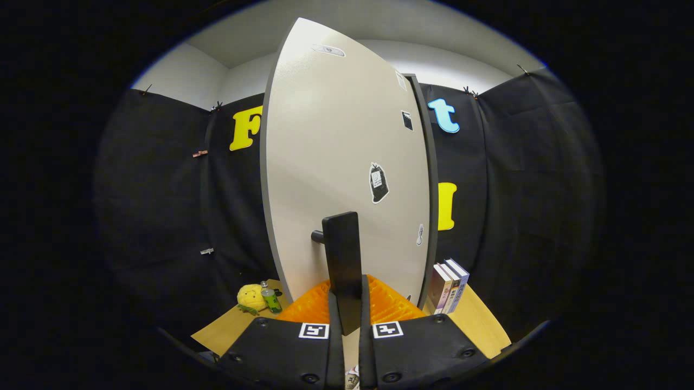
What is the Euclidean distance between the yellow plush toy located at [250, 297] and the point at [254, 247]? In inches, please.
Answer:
15.7 inches.
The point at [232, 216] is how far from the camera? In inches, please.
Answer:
35.3 inches.
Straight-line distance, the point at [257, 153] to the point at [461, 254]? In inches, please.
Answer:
60.4 inches.
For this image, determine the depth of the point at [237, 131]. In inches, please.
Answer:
35.6 inches.
